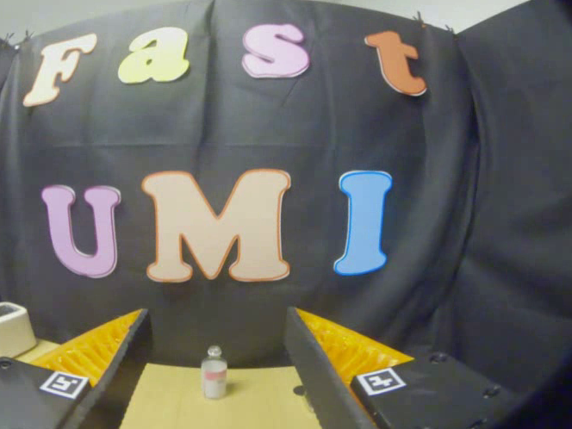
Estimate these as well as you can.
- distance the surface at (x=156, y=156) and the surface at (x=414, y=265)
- 786 mm
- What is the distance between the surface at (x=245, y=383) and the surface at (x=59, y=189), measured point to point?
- 816 mm
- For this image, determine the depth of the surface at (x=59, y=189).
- 590 mm
